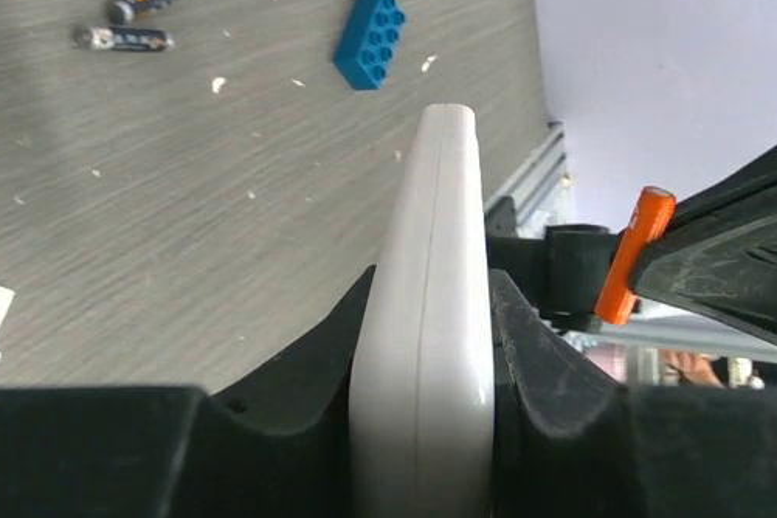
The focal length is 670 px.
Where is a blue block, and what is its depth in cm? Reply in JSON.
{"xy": [371, 36], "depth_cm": 43.5}
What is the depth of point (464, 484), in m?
0.07
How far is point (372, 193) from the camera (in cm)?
47.8
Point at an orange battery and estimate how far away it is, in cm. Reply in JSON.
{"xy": [653, 210], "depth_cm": 19.2}
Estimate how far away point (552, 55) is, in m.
0.82
